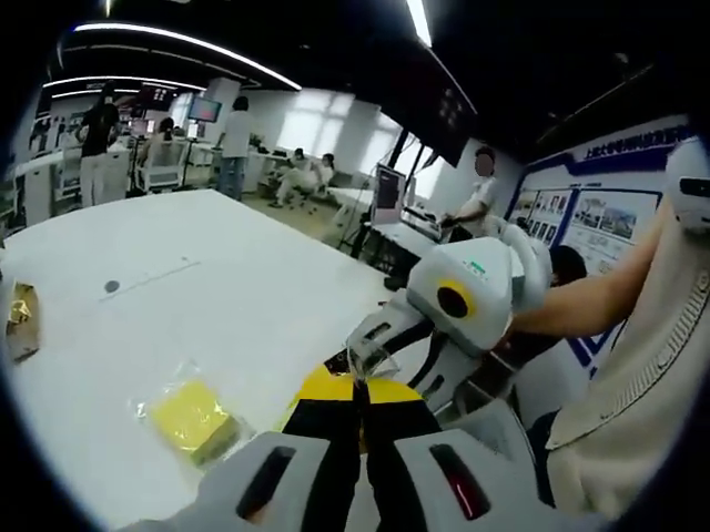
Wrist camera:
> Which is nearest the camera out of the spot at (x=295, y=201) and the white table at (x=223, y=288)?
the white table at (x=223, y=288)
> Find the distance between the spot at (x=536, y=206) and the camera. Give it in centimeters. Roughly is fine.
250 cm
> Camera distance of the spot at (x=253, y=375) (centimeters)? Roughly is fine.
30 cm
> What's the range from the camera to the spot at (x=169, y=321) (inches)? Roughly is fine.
12 in
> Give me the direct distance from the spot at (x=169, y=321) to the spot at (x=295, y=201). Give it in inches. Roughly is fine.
164 in
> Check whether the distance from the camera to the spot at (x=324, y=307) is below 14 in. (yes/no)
no
